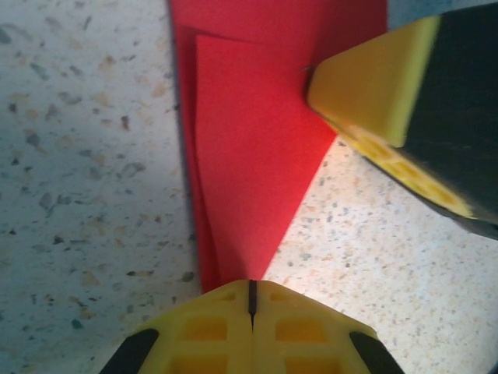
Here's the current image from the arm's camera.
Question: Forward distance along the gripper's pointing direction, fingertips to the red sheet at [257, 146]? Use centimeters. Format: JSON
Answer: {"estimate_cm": 2.7}

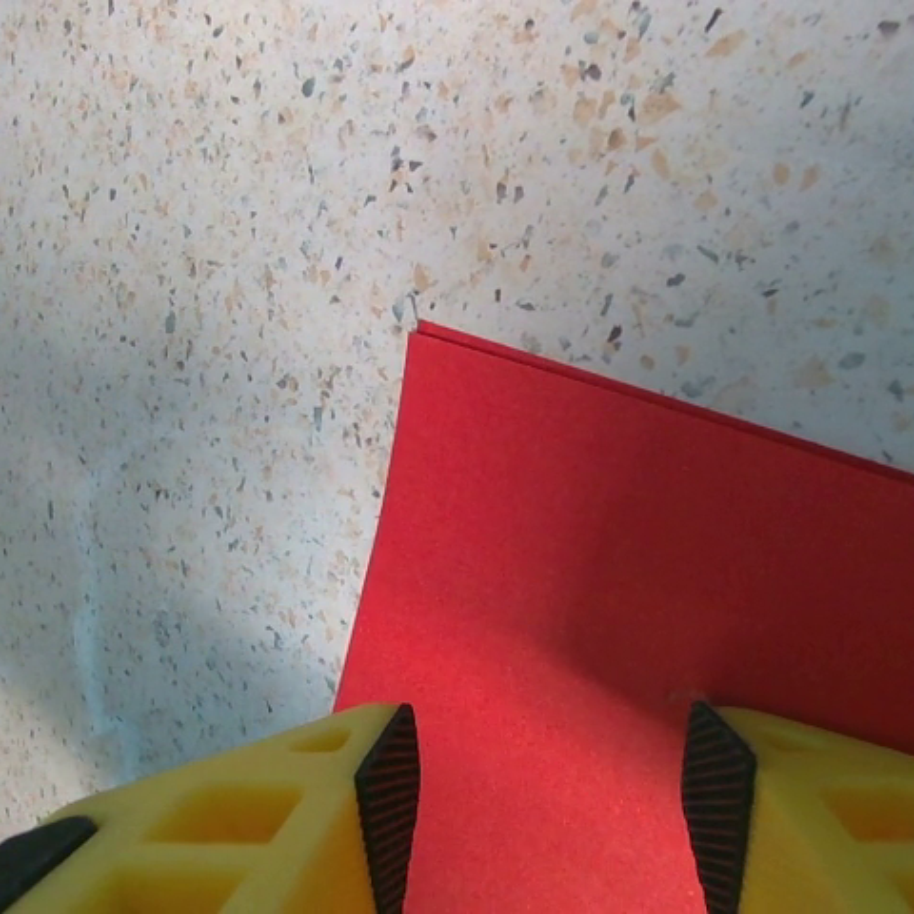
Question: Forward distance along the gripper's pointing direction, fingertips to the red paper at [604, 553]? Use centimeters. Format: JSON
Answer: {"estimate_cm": 1.5}

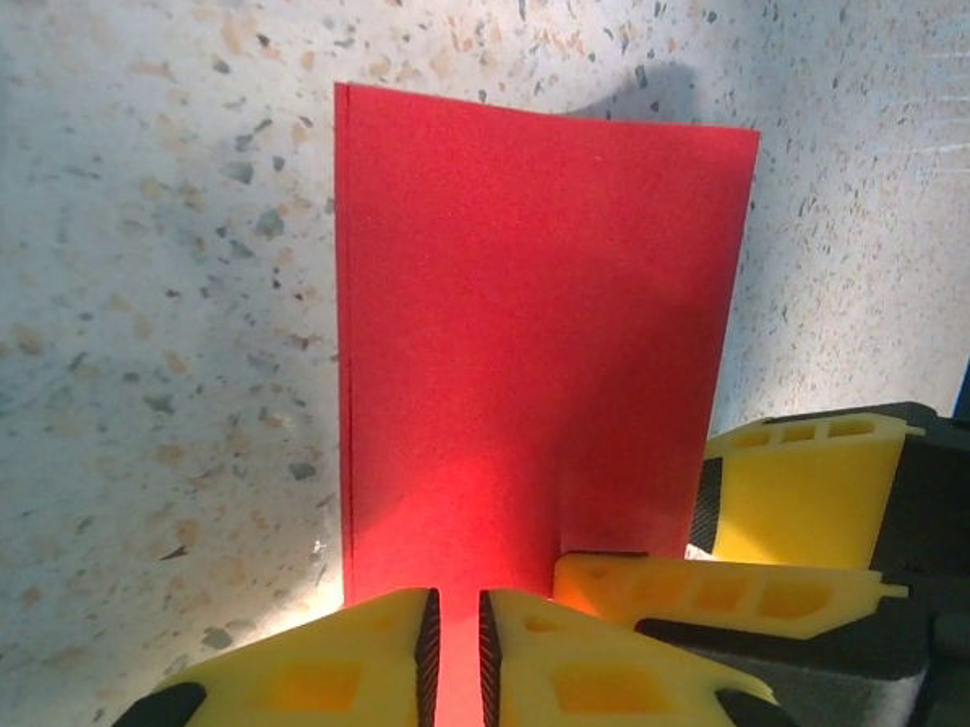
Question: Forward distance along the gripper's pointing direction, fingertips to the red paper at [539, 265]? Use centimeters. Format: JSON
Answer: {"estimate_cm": 4.3}

